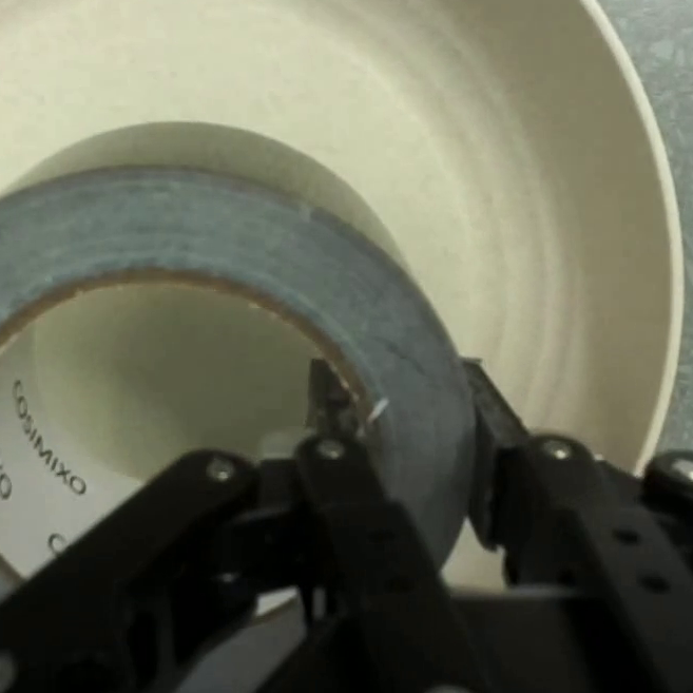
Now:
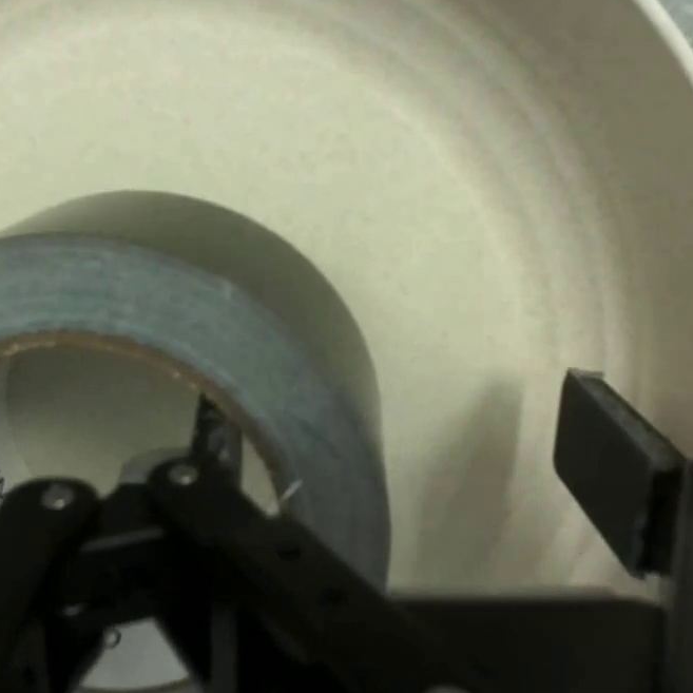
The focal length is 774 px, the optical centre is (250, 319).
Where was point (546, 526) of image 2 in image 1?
hidden
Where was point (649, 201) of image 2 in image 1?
[576, 145]
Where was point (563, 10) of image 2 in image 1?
out of view
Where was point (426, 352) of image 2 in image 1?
hidden
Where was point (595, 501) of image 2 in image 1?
on the gripper
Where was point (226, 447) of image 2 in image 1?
on the gripper
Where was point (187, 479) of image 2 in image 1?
on the gripper
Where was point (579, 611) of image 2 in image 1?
on the gripper
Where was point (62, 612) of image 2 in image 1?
on the gripper
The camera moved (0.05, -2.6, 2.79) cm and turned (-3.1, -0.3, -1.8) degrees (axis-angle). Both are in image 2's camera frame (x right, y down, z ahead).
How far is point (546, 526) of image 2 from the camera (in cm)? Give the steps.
Same point in image 1: hidden, so can't triangulate
Depth ~ 18.9 cm
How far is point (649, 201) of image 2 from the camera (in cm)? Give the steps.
Same point in image 1: (576, 145)
Lens distortion: small
With the camera's turn undone = (576, 145) rotated by (3.1, 0.3, 1.8) degrees = (591, 111)
Parallax in y = 111 - 201 = -90 px
Pixels from centre = 111 - 319 = -208 px
Depth = (focal length * move down - pixels from centre * move ahead) / parallax = (774 * (-2.6) - (-208) * 2.79) / (-90) = (-2012.4 - (-580.32)) / (-90) = -1432.08 / (-90) = 15.9 cm
